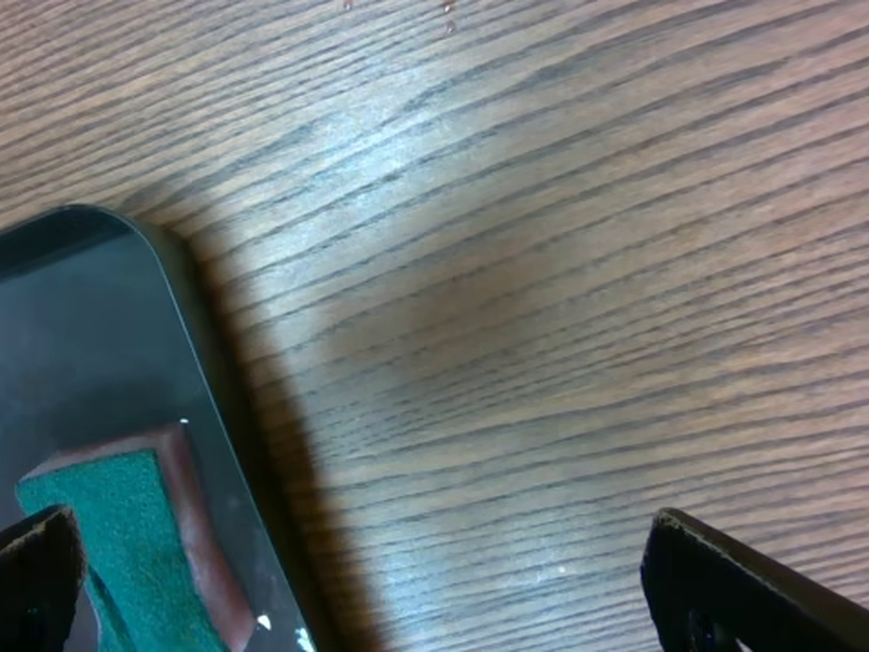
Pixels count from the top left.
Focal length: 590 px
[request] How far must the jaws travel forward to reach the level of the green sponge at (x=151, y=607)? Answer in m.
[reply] 0.08 m.
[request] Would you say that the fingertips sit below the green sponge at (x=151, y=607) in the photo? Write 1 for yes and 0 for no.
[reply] 0.
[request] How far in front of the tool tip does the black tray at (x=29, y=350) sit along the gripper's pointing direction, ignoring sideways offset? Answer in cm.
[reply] 13 cm.
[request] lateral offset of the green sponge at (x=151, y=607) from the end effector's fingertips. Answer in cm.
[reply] Left: 8 cm.
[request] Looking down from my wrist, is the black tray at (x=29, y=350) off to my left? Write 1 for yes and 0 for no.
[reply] 1
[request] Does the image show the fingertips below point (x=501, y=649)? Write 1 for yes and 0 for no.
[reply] 0.
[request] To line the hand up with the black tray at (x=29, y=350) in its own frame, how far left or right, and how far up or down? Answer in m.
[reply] Left: 0.13 m, down: 0.03 m.
